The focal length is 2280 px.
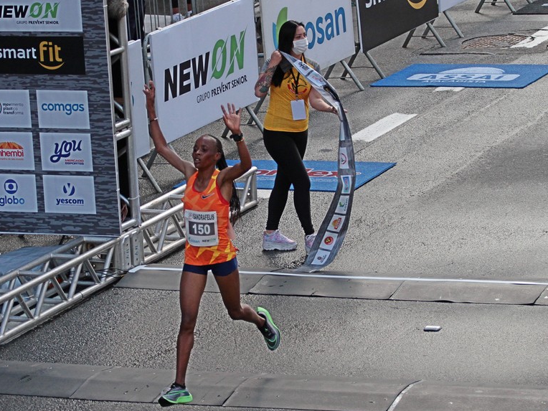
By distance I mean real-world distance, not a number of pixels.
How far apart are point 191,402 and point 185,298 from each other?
0.72 metres

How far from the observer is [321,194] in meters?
24.7

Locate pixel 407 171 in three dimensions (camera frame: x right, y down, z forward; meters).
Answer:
(1.52, -0.39, 25.99)

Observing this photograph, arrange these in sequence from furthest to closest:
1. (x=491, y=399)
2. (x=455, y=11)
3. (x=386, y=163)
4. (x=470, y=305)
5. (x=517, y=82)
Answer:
(x=455, y=11) → (x=517, y=82) → (x=386, y=163) → (x=470, y=305) → (x=491, y=399)

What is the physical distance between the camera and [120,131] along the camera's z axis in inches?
818

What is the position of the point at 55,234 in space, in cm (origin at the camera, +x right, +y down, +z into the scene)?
(-200, 27, 2090)

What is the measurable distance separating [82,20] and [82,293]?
2326 mm

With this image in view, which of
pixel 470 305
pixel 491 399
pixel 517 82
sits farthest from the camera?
pixel 517 82

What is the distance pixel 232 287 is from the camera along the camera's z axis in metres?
15.4

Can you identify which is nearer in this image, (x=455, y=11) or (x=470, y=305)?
(x=470, y=305)

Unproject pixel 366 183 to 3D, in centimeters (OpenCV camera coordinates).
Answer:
(103, -24, 2531)

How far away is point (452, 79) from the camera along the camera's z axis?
1334 inches

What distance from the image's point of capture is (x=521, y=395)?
14.5 metres

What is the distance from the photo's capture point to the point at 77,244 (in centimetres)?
2032

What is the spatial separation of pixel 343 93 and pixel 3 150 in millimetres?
13721

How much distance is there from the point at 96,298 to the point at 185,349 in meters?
4.86

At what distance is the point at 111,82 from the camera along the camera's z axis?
19646 millimetres

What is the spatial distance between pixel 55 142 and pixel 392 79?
49.1 feet

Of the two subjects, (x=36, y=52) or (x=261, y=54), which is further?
(x=261, y=54)

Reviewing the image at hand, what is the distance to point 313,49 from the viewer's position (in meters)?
31.9

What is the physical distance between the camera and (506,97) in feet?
104

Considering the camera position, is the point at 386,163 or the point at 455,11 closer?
the point at 386,163

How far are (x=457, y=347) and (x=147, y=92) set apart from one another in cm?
290
